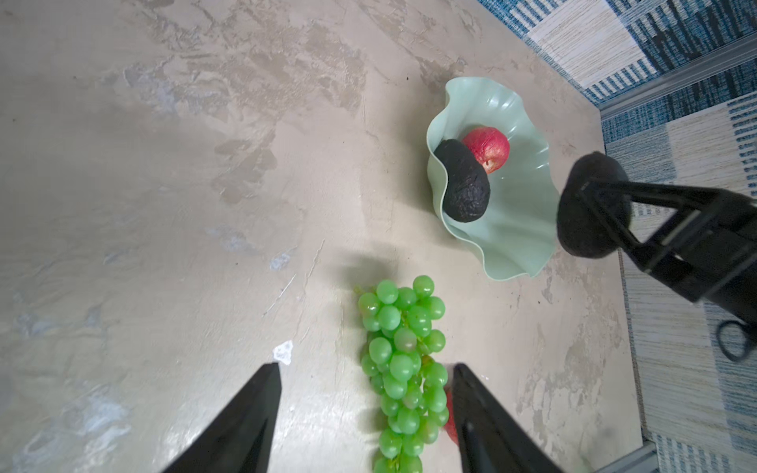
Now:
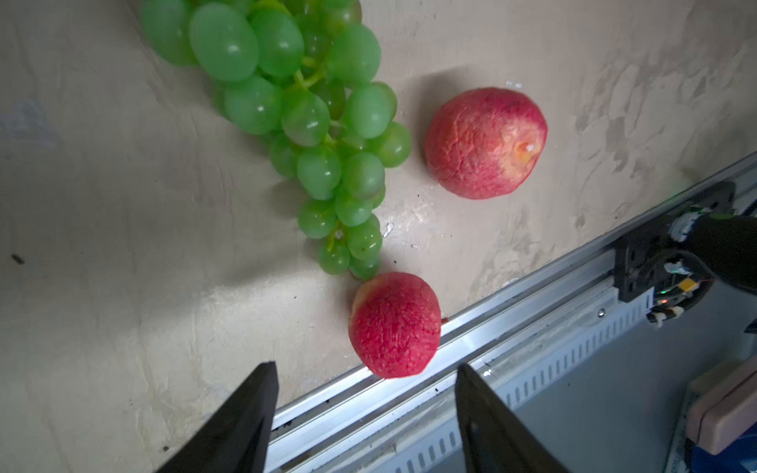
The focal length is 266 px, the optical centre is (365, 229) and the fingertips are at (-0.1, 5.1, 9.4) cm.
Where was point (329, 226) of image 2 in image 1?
[396, 452]
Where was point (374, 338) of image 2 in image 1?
out of view
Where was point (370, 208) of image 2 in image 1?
[423, 448]
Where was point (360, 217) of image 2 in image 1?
[416, 451]
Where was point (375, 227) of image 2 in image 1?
[419, 459]
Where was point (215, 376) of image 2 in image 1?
out of view
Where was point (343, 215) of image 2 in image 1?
[407, 447]
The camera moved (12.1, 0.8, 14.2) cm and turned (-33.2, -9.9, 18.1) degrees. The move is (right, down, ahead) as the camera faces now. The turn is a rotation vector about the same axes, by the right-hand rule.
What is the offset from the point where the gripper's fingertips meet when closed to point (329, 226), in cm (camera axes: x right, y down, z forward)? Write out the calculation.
In image 1: (396, 452)
Lens distortion: small
With the camera's turn undone = (396, 452) rotated by (33.2, 9.9, -18.1) degrees = (466, 245)
Parallax in x = 466 - 329 = 137 px
Pixels from centre = 466 - 365 = 101 px
Depth = (focal length * move right - pixels from centre * move ahead) / parallax = (266 * 12.1 - 101 * 14.2) / 137 = (3218.6 - 1434.2) / 137 = 1784.4 / 137 = 13.0 cm
Right of the camera = (x - centre x) * depth / focal length = (329 - 365) * 13.0 / 266 = -1.8 cm
Down from the camera = (y - centre y) * depth / focal length = (226 - 229) * 13.0 / 266 = -0.1 cm
Offset = (right, down, depth) - fingertips = (-1.8, -0.1, 13.0) - (-0.1, 5.1, 9.4) = (-1.7, -5.2, 3.6) cm
Between the fingers? no
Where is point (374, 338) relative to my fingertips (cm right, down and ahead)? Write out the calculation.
In image 1: out of view, so can't triangulate
Depth ≈ 13.5 cm
Right of the camera ≈ 0.5 cm
Down from the camera ≈ 5.2 cm
Offset = (right, down, depth) - fingertips = (0.5, 5.2, 13.5) - (-0.1, 5.1, 9.4) = (0.6, 0.1, 4.1) cm
Between the fingers? no
